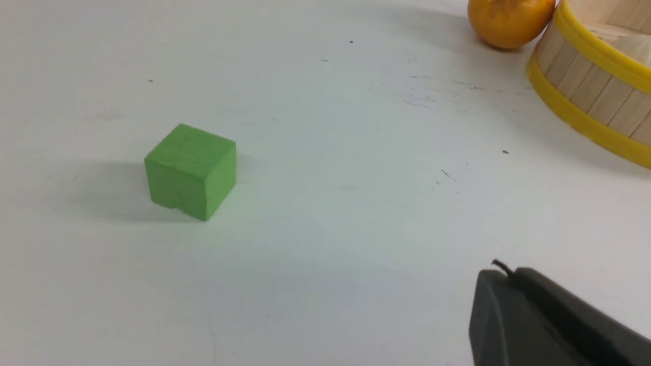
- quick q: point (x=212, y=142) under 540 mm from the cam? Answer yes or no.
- Yes
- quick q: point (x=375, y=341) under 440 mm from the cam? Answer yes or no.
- Yes
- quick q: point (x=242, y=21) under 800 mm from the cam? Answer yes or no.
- Yes
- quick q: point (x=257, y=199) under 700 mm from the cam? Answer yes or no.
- Yes
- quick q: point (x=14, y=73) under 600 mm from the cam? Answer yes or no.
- Yes
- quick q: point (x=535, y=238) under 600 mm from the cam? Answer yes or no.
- Yes
